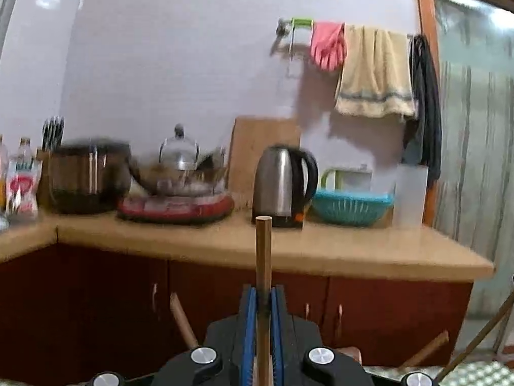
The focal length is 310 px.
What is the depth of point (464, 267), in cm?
59.3
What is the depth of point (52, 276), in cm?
72.1
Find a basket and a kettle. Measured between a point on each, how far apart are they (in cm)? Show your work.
Basket: at (340, 207), depth ≈ 92.0 cm
Kettle: at (282, 196), depth ≈ 84.4 cm
Difference in the image plane ≈ 18.4 cm
Depth difference = 92.0 - 84.4 = 7.6 cm
Distance = sqrt(difference in the image plane^2 + depth difference^2) = sqrt(18.4^2 + 7.6^2) = 19.9 cm
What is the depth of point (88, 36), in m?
1.210
